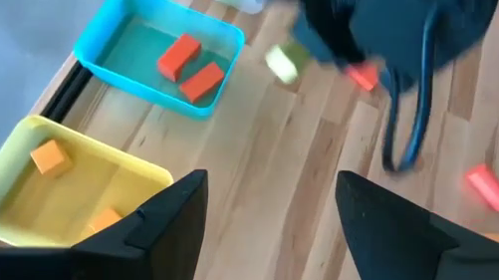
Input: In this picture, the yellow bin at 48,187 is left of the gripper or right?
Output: left
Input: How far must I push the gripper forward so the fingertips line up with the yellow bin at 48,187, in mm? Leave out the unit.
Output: 247
